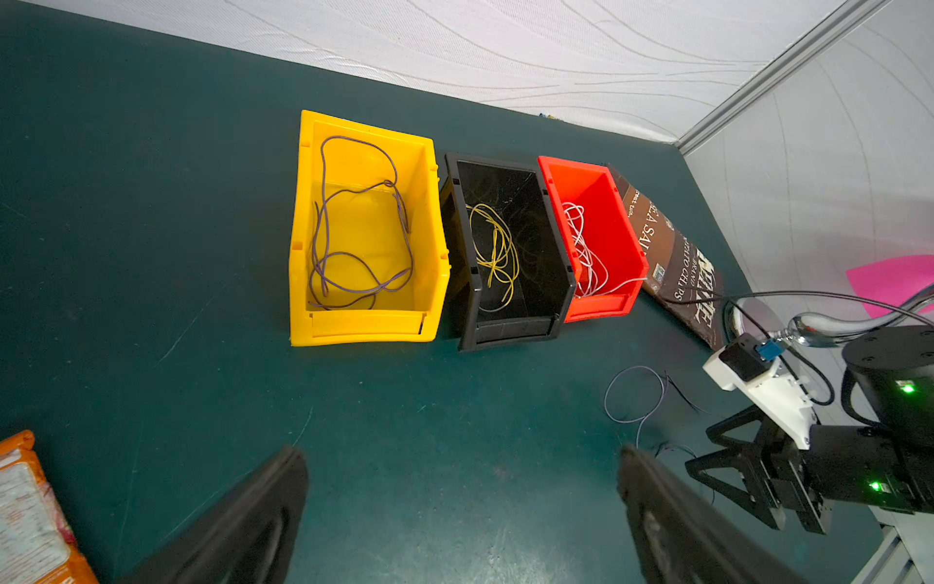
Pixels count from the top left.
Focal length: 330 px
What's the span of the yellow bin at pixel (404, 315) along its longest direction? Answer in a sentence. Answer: The longest side of the yellow bin at pixel (404, 315) is approximately 18.1 centimetres.
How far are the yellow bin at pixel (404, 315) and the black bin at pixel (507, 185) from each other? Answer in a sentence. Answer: The direct distance between the yellow bin at pixel (404, 315) and the black bin at pixel (507, 185) works out to 19.8 centimetres.
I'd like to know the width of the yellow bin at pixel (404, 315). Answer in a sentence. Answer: The physical width of the yellow bin at pixel (404, 315) comes out to 11.6 centimetres.
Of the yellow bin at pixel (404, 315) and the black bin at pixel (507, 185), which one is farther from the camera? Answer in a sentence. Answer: Measured from the camera, the farther of the black bin at pixel (507, 185) and the yellow bin at pixel (404, 315) is the black bin.
